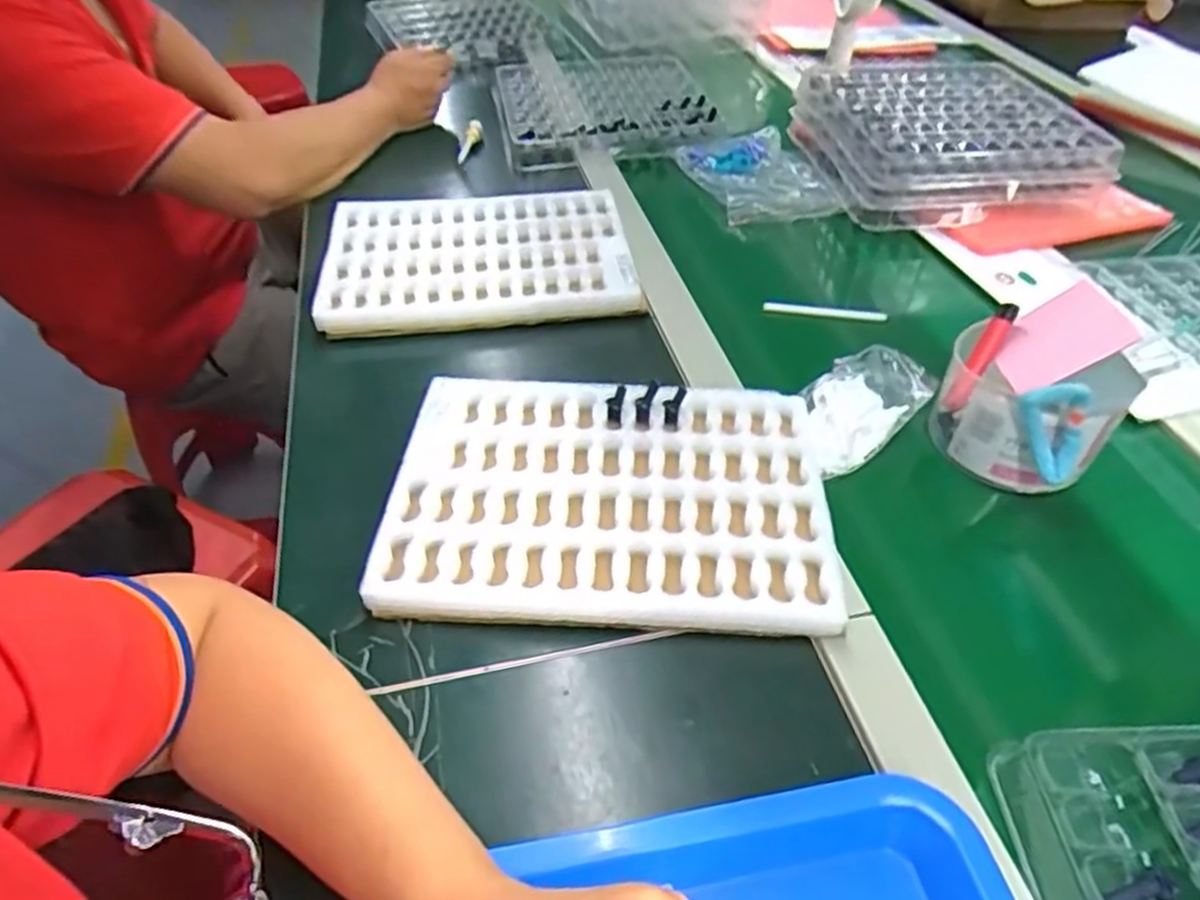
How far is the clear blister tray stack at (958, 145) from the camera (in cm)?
82.5
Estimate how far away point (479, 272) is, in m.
0.671
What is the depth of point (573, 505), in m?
0.472
